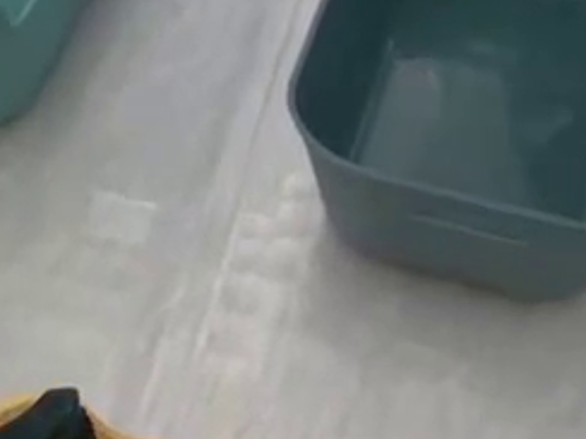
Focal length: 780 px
depth of the surface at x=570, y=401: 11.6 inches
the surface at x=226, y=106 vs the surface at x=349, y=221 farther: the surface at x=226, y=106
camera range gap the surface at x=46, y=80 over the surface at x=126, y=421: 3.5 inches
